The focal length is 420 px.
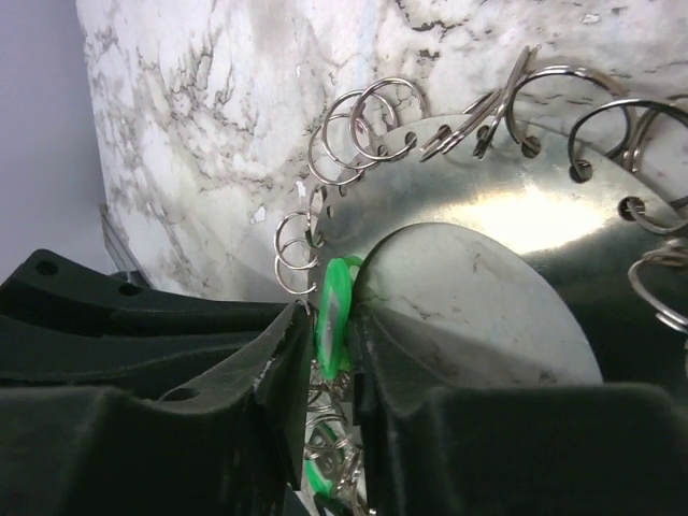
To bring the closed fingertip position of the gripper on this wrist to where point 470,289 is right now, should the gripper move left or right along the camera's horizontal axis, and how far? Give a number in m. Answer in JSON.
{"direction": "right", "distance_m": 0.039}

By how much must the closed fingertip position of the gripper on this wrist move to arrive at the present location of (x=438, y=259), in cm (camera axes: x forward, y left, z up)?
(-3.0, -3.1, 2.0)

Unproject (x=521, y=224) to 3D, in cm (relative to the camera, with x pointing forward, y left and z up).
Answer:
(9.7, -4.0, 0.9)

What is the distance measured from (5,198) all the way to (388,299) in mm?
622

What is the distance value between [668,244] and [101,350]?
17.0 cm

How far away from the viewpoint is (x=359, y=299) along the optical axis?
152mm

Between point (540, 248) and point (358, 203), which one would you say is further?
point (358, 203)

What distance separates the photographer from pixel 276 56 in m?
0.17

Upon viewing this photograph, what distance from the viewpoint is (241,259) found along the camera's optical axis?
23.3 centimetres

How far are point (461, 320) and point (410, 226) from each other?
0.102 feet

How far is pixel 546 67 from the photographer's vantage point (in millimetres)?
86

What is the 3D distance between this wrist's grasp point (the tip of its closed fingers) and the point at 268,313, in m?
0.04

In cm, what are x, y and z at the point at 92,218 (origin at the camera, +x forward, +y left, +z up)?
(61.8, 37.7, 6.3)

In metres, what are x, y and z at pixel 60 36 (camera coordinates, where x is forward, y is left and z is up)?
(0.511, 0.352, 0.276)

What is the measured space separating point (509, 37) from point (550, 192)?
3.5 centimetres

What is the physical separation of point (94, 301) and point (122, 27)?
27.6 cm

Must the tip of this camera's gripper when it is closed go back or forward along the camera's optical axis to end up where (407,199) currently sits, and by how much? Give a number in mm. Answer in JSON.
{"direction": "back", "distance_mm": 25}

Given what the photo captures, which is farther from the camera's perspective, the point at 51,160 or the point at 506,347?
the point at 51,160

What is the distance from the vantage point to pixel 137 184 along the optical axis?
0.40 meters

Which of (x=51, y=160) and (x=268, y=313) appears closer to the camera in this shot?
(x=268, y=313)

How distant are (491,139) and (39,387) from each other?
0.16 meters

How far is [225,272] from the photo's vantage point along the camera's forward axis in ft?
0.85

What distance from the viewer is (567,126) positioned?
8.5cm

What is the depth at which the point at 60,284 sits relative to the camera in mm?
168

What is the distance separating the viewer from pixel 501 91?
9.4 cm

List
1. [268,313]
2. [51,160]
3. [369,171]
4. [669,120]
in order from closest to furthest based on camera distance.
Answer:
[669,120]
[369,171]
[268,313]
[51,160]

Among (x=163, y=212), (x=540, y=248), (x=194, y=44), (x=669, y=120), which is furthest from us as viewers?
(x=163, y=212)
